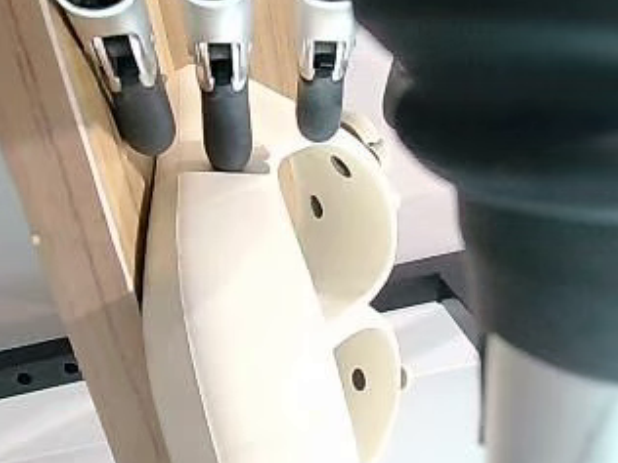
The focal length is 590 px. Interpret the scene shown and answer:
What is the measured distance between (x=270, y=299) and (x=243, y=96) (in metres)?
0.044

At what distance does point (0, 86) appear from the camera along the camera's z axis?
0.095 m

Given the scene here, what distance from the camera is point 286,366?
0.361 feet

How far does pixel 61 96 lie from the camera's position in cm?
9.7

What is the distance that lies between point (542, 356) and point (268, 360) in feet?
0.182

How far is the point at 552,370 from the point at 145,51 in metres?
0.086

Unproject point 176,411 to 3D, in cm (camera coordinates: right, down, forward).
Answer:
(-2.4, 3.3, 10.4)

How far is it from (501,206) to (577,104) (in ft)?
0.040

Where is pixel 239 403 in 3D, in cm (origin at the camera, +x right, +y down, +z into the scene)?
(-1.2, 3.1, 10.4)

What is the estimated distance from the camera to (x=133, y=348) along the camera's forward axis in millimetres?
114

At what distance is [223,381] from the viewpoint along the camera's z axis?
103 millimetres

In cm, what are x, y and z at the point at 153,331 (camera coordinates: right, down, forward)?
(-2.9, 1.9, 10.7)

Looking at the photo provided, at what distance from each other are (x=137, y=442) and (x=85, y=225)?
0.153 ft

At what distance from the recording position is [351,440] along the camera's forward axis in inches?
4.61

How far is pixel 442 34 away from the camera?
5.3 centimetres

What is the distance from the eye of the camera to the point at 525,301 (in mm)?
63

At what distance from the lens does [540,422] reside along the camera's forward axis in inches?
2.73
